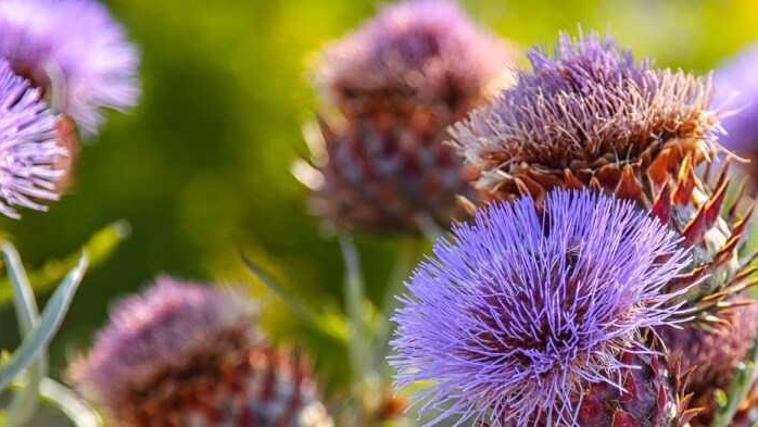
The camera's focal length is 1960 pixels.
Note to self: check how much farther point (224, 403) is from the camera than point (516, 389).
A. 18 centimeters
B. 47 centimeters
C. 29 centimeters
D. 76 centimeters
A
please estimate depth for point (636, 290)
A. 175 centimeters
B. 65 centimeters
C. 39 centimeters
D. 106 centimeters
C
How far away does the spiky flower crown at (533, 308) sit from the point where this was shot?
A. 39 centimeters
B. 26 centimeters
C. 17 centimeters
A
What's the range from the camera to the blooming artichoke flower at (633, 162)?
A. 9 centimeters
B. 42 centimeters
C. 19 centimeters
B
The blooming artichoke flower at (633, 162) and point (636, 290): distance?
A. 4 centimeters
B. 7 centimeters
A
How far is the spiky flower crown at (533, 308) away from point (516, 389)?
2 centimeters
Find the real distance, not the image one, between point (642, 406) and point (224, 403).
A. 6 centimeters
B. 22 centimeters
C. 14 centimeters
D. 9 centimeters
B
